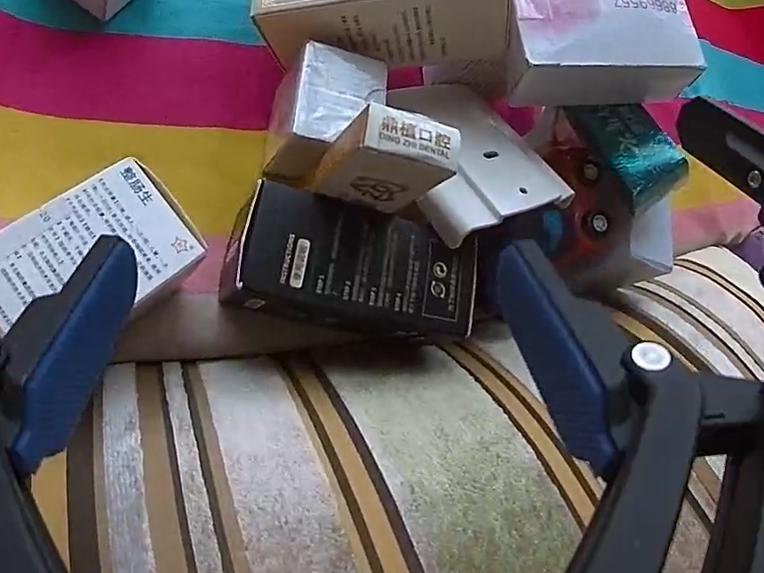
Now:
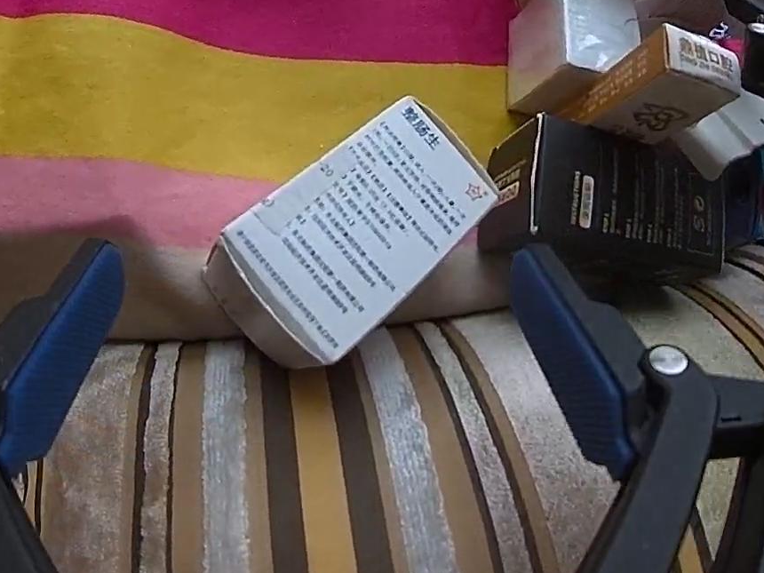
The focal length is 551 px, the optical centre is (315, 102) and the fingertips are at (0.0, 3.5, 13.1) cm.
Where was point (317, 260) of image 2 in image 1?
[27, 290]
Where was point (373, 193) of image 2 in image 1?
[83, 238]
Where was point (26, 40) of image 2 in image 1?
out of view
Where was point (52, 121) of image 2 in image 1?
out of view
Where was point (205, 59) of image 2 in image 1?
out of view
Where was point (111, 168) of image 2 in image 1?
out of view
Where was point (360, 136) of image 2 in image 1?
[78, 190]
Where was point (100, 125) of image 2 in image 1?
out of view
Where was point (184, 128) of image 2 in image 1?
out of view
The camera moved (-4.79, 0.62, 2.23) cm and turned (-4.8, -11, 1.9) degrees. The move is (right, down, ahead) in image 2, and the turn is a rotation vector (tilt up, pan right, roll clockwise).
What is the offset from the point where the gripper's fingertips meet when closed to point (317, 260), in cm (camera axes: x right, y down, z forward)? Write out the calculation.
Match in image 1: (27, 290)
Lens distortion: too large to triangulate
Estimated depth ≈ 11.4 cm
Right of the camera = (x − centre x) × depth ÷ focal length = (317 − 315) × 11.4 ÷ 551 = 0.0 cm
Down from the camera = (y − centre y) × depth ÷ focal length = (260 − 102) × 11.4 ÷ 551 = 3.3 cm
Offset = (right, down, depth) − fingertips = (0.0, 3.3, 11.4) − (0.0, 3.5, 13.1) = (0.0, -0.2, -1.7) cm
Between the fingers? yes
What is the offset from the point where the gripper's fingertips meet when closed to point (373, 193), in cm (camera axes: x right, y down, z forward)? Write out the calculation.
Match in image 1: (83, 238)
Lens distortion: too large to triangulate
Estimated depth ≈ 12.6 cm
Right of the camera = (x − centre x) × depth ÷ focal length = (373 − 315) × 12.6 ÷ 551 = 1.3 cm
Down from the camera = (y − centre y) × depth ÷ focal length = (193 − 102) × 12.6 ÷ 551 = 2.1 cm
Offset = (right, down, depth) − fingertips = (1.3, 2.1, 12.6) − (0.0, 3.5, 13.1) = (1.3, -1.4, -0.5) cm
Between the fingers? maybe
